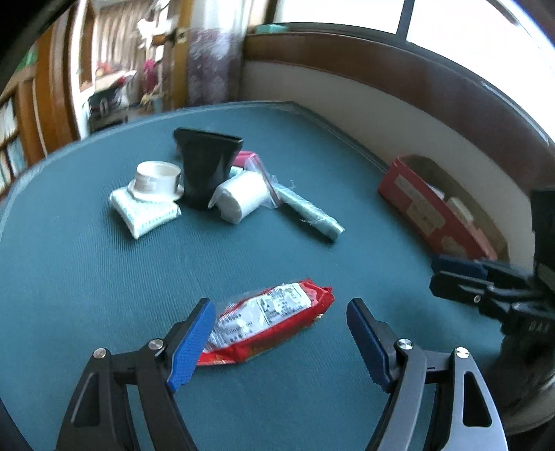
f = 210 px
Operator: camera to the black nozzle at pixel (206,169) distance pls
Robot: approx. 7.6 inches
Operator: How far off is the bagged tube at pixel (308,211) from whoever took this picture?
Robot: approx. 8.5 inches
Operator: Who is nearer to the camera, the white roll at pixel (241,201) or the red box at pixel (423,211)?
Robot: the white roll
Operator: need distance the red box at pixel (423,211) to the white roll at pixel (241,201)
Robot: approx. 9.1 inches
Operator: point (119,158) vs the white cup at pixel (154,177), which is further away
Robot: point (119,158)
